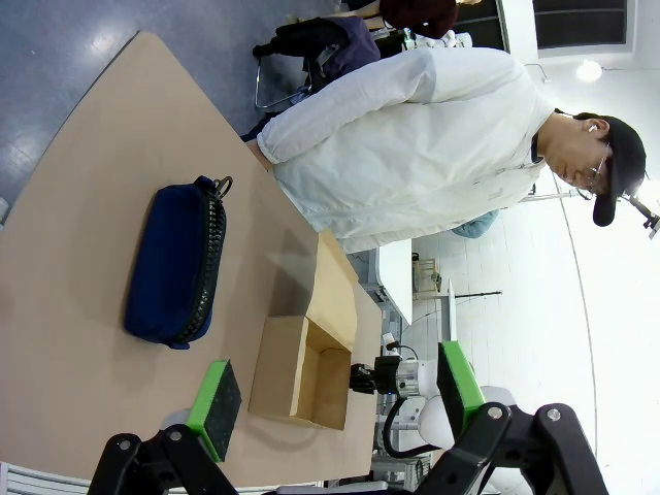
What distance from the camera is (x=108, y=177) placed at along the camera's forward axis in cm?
39.9

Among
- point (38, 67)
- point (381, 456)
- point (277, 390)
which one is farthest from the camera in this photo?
point (381, 456)

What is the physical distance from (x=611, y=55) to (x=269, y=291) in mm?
5542

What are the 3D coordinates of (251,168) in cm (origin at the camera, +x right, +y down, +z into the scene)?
(-15.1, -16.1, 69.0)

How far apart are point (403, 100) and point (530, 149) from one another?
0.333m

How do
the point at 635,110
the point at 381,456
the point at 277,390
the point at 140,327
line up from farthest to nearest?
the point at 635,110 > the point at 381,456 > the point at 277,390 > the point at 140,327

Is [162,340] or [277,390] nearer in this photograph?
[162,340]

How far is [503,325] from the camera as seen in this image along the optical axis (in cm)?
392.9

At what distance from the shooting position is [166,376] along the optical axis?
0.453 m

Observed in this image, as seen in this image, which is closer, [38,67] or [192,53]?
[38,67]

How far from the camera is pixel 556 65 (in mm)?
4081

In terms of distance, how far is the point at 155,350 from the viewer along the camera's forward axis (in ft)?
1.455

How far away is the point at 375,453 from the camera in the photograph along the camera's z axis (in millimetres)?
2700

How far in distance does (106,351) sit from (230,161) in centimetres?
38.9

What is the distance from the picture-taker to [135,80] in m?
0.436

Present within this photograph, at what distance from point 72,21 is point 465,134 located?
143.6 cm

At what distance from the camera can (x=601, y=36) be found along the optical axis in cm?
346.3

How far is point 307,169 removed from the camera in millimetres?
854

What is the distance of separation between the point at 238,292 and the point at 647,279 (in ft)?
15.702

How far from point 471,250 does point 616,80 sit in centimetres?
322.8

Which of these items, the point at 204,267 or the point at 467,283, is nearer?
the point at 204,267

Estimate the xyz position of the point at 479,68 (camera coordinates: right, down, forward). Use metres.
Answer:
(0.303, -0.377, 0.660)

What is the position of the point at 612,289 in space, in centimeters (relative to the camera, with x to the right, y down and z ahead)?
(330.6, 42.2, 351.5)
